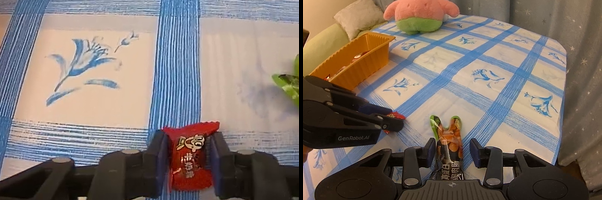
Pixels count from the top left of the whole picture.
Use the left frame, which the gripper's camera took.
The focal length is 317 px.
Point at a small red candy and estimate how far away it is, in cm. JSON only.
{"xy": [190, 161], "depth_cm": 14.0}
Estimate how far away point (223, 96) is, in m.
0.188
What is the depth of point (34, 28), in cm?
20.7
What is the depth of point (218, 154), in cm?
11.3
